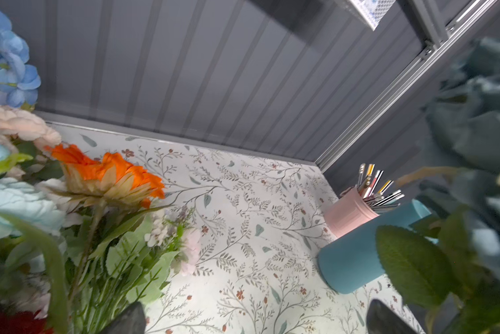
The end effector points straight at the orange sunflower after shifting 4.8 inches to the left and 0.2 inches up.
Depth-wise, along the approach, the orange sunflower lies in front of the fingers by 4.4 inches.
